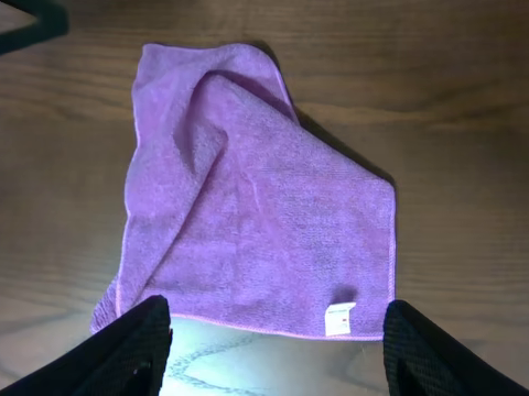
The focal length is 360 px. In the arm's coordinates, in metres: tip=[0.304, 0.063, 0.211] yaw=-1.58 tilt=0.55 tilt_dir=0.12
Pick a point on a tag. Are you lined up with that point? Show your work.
Tag: pixel (337, 317)
Where the gripper would land: (295, 266)
Error right in the image ≈ 0.034 m
Error up in the image ≈ -0.043 m
Image right, in the arm's axes = (cos(yaw), sin(yaw)) = (cos(-1.58), sin(-1.58)) = (-0.009, -1.000)
Image up, in the arm's axes = (-sin(yaw), cos(yaw)) = (1.000, -0.009)
Move = error right · image right + error up · image up = 0.034 · (-0.009, -1.000) + (-0.043) · (1.000, -0.009) = (-0.043, -0.034) m
Goal = tip + move = (0.304, 0.063) + (-0.043, -0.034) = (0.261, 0.029) m
Length of the move = √((-0.043)² + (-0.034)²) = 0.055 m
Lined up (within 0.02 m)? 0.055 ≥ 0.02, so no
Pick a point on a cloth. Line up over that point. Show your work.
Cloth: pixel (256, 209)
Where the gripper would land: (295, 266)
Error right in the image ≈ -0.034 m
Error up in the image ≈ 0.048 m
Image right, in the arm's axes = (cos(yaw), sin(yaw)) = (cos(-1.58), sin(-1.58)) = (-0.009, -1.000)
Image up, in the arm's axes = (-sin(yaw), cos(yaw)) = (1.000, -0.009)
Move = error right · image right + error up · image up = -0.034 · (-0.009, -1.000) + 0.048 · (1.000, -0.009) = (0.048, 0.034) m
Goal = tip + move = (0.304, 0.063) + (0.048, 0.034) = (0.352, 0.097) m
Length of the move = √(0.048² + 0.034²) = 0.059 m
Lined up before moving (within 0.02 m)? 0.059 ≥ 0.02, so no
